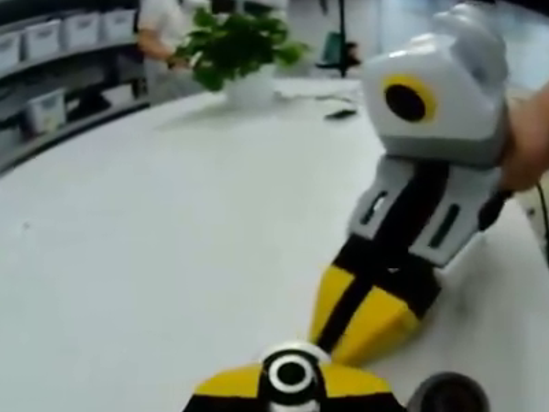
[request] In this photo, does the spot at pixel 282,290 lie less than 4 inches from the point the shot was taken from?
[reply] no
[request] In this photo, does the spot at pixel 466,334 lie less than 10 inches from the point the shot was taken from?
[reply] yes
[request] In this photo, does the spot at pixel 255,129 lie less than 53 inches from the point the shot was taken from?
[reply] yes
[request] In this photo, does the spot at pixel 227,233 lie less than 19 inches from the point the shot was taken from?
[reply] yes
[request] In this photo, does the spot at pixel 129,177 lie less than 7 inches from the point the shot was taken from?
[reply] no
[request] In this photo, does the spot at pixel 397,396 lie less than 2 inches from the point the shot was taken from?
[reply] no
